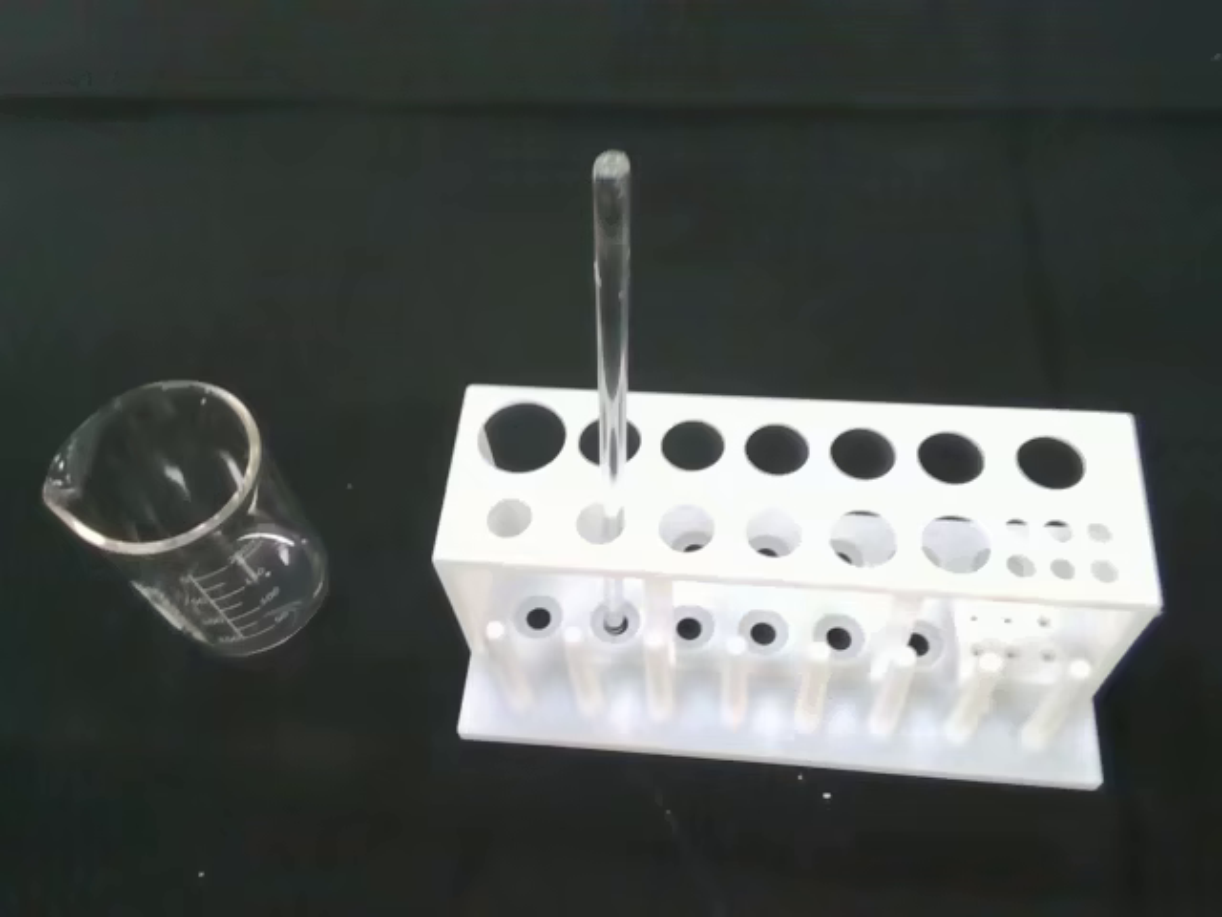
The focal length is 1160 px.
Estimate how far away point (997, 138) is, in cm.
58.7
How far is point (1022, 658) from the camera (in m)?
0.415
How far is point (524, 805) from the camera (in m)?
0.422
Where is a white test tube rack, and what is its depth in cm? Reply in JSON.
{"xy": [863, 635], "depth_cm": 44.4}
